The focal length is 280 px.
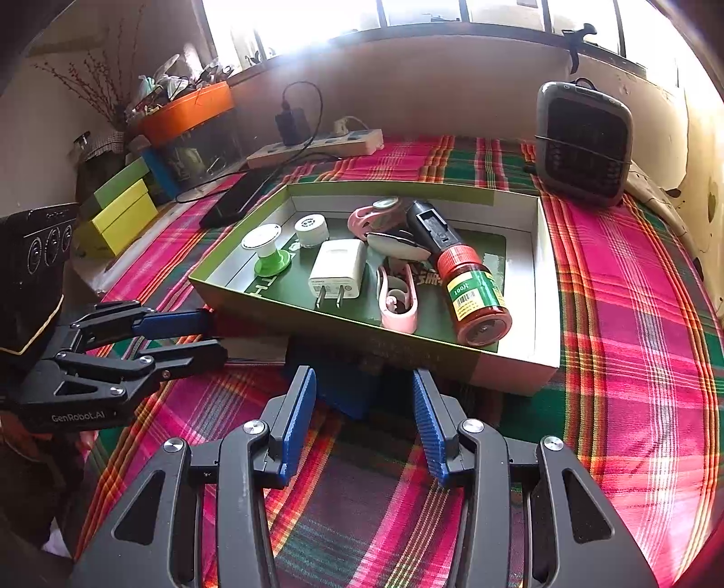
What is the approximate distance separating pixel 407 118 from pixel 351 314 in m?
0.42

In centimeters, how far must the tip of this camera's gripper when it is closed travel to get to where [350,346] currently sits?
2.4

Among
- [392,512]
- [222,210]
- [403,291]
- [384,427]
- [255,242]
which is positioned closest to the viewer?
[392,512]

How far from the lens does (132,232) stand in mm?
421

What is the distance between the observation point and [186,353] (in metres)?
0.13

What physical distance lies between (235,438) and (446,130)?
51.8cm

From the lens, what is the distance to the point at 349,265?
0.592 feet

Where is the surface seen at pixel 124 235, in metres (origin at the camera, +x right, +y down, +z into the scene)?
(-0.479, -0.138, 0.403)

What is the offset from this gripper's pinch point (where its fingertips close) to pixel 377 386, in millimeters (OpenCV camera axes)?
(7, 6, 8)

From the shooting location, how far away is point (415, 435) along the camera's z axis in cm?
12.4

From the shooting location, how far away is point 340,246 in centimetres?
19.4

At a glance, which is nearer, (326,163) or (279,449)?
(279,449)

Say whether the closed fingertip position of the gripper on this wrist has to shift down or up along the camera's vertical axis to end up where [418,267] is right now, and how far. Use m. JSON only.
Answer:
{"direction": "up", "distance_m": 0.062}

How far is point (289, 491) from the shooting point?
0.11m

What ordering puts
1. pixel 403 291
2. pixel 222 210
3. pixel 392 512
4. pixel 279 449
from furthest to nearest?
pixel 222 210, pixel 403 291, pixel 392 512, pixel 279 449

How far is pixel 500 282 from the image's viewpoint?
0.17m

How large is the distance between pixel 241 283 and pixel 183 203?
1.273 feet

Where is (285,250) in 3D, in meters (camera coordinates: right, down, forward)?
(-0.065, -0.045, 0.233)

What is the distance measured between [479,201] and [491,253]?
0.153ft

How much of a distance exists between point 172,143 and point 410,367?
647 millimetres

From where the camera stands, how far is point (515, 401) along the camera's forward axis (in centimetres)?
12.2

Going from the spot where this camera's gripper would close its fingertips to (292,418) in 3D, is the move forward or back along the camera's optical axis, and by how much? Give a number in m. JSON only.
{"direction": "back", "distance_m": 0.044}

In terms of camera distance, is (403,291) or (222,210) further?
(222,210)

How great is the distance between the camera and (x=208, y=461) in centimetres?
6.4

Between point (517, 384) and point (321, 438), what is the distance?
102 mm

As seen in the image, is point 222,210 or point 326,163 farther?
point 326,163

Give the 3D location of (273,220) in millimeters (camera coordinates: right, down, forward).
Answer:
(-87, -83, 263)
